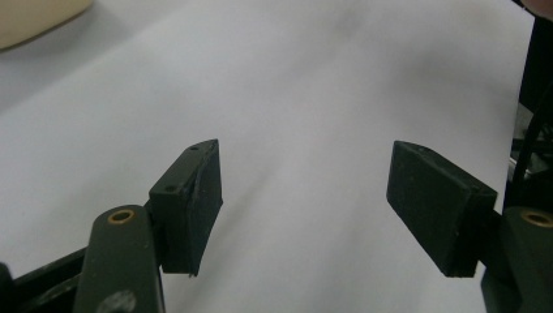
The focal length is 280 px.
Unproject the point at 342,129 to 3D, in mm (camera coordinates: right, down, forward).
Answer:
(47, -19, 204)

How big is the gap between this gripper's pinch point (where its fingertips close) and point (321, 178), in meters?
0.074

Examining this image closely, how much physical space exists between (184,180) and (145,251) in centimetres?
2.1

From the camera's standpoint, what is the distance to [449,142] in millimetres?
228

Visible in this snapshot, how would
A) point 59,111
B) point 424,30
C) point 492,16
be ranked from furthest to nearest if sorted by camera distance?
point 492,16, point 424,30, point 59,111

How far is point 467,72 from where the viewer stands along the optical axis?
27.3 centimetres

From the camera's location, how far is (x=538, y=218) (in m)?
0.068

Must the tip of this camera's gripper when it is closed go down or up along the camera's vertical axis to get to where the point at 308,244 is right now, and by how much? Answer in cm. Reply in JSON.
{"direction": "down", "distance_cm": 4.8}

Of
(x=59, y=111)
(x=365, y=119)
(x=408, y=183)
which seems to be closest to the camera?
(x=408, y=183)

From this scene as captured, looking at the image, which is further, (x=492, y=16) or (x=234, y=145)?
(x=492, y=16)

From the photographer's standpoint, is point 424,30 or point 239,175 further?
point 424,30

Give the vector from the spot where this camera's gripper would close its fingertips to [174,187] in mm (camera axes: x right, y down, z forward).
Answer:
(-36, 6, -40)

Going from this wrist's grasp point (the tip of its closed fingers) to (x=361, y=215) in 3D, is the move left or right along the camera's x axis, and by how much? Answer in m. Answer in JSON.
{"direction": "right", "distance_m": 0.044}

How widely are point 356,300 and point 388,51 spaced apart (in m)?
0.208

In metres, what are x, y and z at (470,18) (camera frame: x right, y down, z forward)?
(0.216, -0.154, 0.314)

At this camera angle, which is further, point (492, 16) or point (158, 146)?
point (492, 16)

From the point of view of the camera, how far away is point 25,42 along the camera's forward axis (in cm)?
16.4

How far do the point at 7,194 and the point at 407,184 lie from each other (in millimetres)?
174

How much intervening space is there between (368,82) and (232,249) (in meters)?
0.168

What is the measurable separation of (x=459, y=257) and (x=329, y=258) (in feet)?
0.309

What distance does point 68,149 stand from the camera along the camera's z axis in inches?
5.80

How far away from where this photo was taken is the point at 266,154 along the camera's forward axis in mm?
178

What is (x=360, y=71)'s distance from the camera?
23.4cm

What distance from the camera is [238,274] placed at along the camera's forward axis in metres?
0.145

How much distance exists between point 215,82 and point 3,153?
0.385ft

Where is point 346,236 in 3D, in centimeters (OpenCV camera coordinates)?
(4.2, 4.8, 17.0)

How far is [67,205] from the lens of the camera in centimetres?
13.7
